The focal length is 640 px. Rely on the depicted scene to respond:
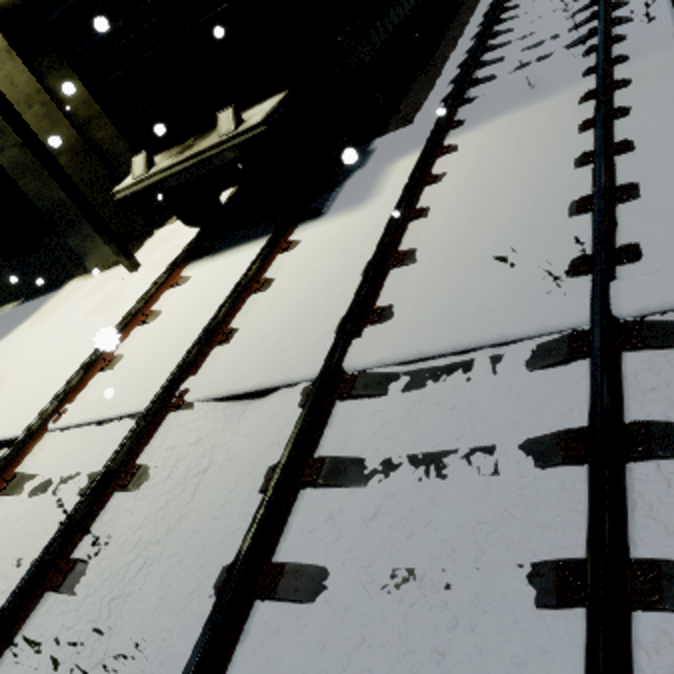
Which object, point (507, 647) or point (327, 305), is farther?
point (327, 305)

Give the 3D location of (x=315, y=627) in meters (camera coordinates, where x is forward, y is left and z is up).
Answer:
(3.63, 0.11, -1.51)

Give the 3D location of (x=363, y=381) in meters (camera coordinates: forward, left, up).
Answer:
(4.96, -0.20, -0.30)

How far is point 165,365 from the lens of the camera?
7.18 meters

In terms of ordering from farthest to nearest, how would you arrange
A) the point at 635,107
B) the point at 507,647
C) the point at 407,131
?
the point at 407,131 → the point at 635,107 → the point at 507,647

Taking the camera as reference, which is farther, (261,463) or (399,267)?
(399,267)

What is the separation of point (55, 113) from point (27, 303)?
167 inches

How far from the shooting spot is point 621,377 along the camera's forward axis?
367 centimetres

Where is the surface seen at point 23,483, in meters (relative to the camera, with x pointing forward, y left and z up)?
(6.86, 3.21, -1.44)

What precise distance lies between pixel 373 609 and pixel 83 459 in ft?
13.6

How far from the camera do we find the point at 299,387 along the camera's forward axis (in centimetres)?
546

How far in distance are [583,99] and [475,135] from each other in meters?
1.34

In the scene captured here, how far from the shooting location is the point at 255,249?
8571 millimetres

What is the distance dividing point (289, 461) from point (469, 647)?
1.76 m

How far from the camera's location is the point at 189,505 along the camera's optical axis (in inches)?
205

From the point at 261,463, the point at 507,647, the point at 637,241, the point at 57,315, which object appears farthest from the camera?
the point at 57,315

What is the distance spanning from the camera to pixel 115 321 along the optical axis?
9336 millimetres

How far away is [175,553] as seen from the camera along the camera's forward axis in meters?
4.81

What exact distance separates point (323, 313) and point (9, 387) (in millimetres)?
5788

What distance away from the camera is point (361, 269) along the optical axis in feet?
21.1

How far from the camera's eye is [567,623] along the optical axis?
2.91m

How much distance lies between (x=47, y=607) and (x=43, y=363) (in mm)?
5264
